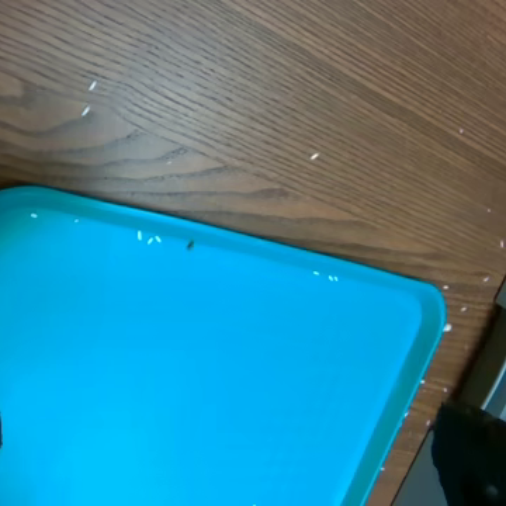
**Question:** Robot, how far are your fingertips from the teal tray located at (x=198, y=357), in meters?
**Answer:** 0.252 m

